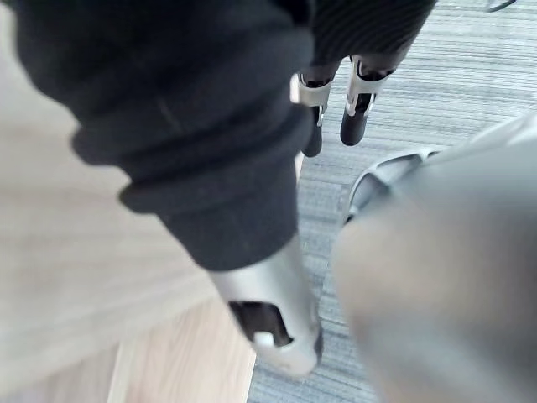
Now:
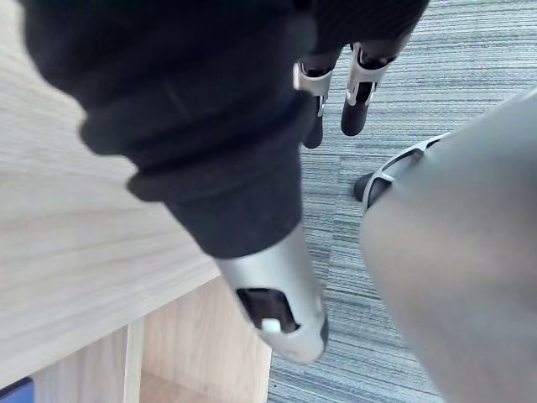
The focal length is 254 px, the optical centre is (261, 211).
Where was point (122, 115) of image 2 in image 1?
on the gripper
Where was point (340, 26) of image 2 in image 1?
on the gripper
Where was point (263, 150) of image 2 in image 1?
on the gripper
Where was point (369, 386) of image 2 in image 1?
out of view
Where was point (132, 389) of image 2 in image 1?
out of view
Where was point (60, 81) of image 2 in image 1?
on the gripper
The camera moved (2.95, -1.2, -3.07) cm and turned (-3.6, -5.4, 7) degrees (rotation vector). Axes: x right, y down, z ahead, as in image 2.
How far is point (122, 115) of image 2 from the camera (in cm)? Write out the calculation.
In image 1: it moves with the camera, so can't triangulate
Estimated depth ~ 4.5 cm
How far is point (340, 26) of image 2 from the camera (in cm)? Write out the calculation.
In image 1: it moves with the camera, so can't triangulate
Estimated depth ~ 7.1 cm
